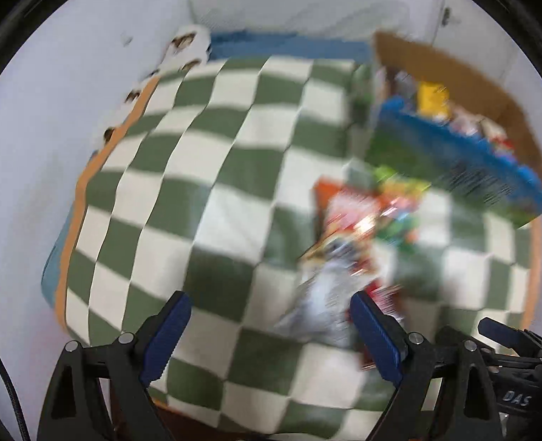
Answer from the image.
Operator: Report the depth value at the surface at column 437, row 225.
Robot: 20.2 centimetres
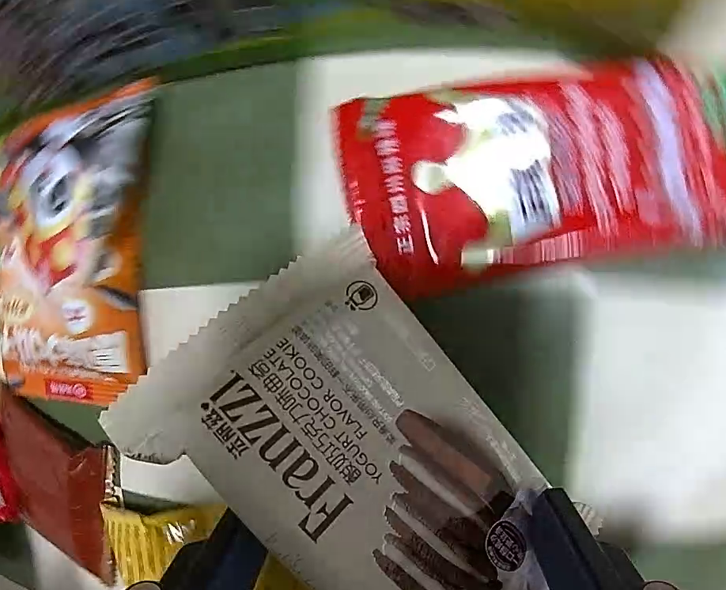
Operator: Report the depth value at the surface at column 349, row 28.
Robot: 13.6 centimetres
